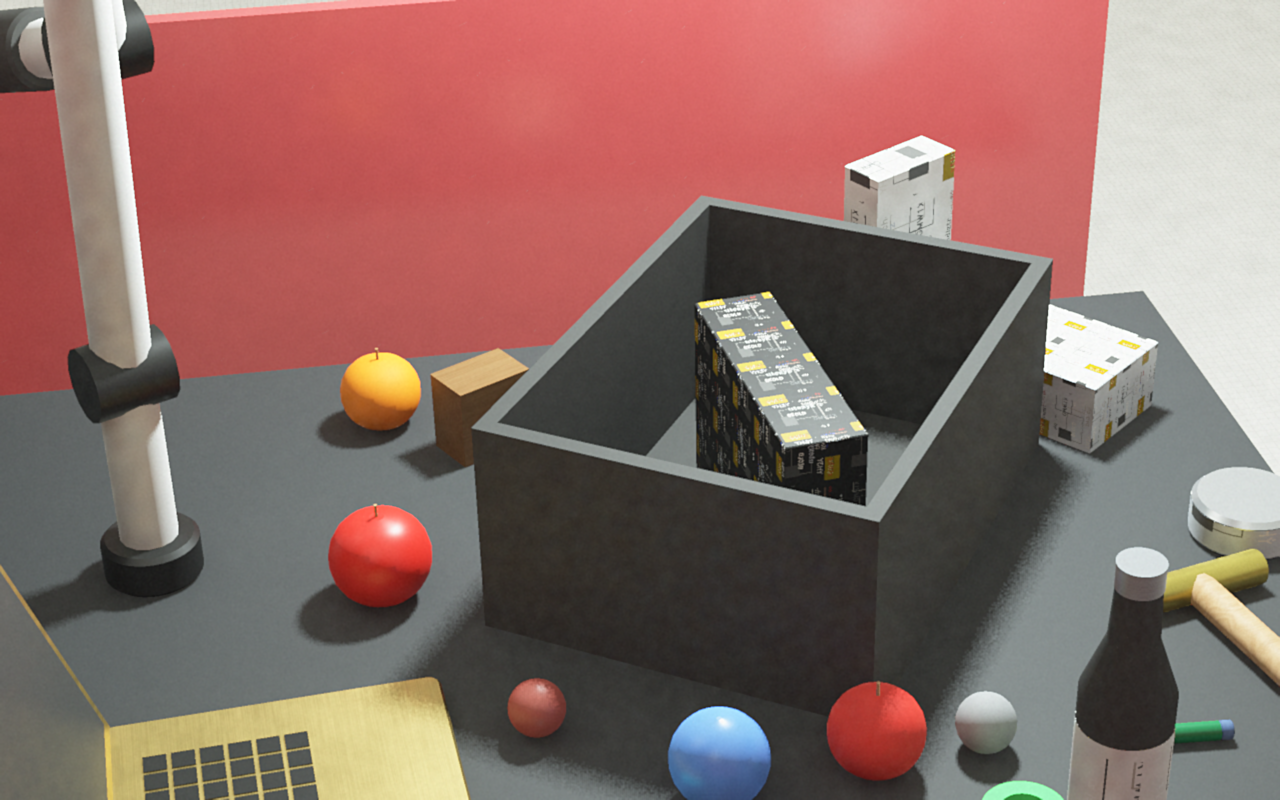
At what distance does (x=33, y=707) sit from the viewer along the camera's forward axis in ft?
4.695

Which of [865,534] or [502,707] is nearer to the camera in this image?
[865,534]

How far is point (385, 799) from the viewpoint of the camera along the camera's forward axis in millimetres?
1506

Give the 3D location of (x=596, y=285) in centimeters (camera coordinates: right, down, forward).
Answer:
(-4.2, -11.1, 223.3)

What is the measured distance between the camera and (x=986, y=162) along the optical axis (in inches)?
87.70

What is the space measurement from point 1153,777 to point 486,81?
0.997m

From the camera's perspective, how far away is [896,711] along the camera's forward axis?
1.501m

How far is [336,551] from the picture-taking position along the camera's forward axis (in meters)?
1.682

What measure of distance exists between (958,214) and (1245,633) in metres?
0.727

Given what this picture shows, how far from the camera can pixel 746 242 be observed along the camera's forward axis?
189.8cm

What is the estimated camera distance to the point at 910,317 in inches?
73.42

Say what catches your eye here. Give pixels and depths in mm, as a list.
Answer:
- hammer [1224,607]: 1647 mm

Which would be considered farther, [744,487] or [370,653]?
[370,653]

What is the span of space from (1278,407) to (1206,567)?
1480 millimetres

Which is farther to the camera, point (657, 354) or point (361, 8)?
point (361, 8)

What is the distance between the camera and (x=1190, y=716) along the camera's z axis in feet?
5.182

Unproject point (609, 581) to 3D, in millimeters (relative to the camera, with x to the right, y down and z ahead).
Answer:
(-21, 127, 1615)

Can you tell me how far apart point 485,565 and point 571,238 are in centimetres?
61.1
